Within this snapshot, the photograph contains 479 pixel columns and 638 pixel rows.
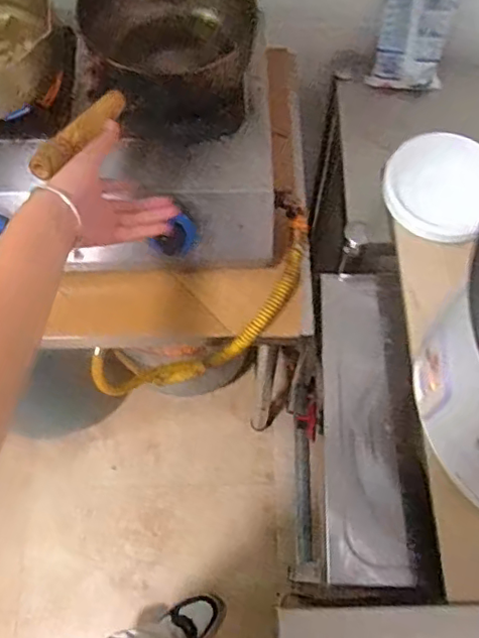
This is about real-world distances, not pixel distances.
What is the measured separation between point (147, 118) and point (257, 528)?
985 mm

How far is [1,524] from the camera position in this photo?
1.318 metres

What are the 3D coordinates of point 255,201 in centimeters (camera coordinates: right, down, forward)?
(2.0, -14.2, 70.8)

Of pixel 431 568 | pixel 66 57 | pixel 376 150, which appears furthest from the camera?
pixel 376 150

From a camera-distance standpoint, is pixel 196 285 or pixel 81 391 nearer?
pixel 196 285

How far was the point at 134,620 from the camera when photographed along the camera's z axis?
1.259 m

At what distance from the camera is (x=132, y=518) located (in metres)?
1.384

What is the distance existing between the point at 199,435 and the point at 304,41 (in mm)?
900

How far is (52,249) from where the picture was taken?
48.1cm

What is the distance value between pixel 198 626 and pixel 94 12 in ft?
3.790

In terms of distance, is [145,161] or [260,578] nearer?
[145,161]

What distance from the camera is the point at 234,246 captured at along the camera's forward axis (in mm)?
740

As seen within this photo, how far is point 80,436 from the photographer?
1408mm

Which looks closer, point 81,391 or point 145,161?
point 145,161

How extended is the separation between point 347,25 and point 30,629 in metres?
1.365

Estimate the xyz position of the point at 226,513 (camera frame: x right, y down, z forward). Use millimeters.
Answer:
(-32, 471, 1366)

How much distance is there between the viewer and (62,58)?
0.757 meters

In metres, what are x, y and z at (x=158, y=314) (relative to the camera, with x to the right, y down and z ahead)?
(-0.115, -0.005, 0.828)

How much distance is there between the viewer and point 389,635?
0.651 metres

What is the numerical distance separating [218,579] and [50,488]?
455mm

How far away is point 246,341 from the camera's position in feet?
2.428

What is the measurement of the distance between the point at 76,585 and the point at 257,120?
3.642 ft

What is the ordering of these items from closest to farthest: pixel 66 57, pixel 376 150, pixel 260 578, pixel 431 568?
pixel 431 568 < pixel 66 57 < pixel 376 150 < pixel 260 578
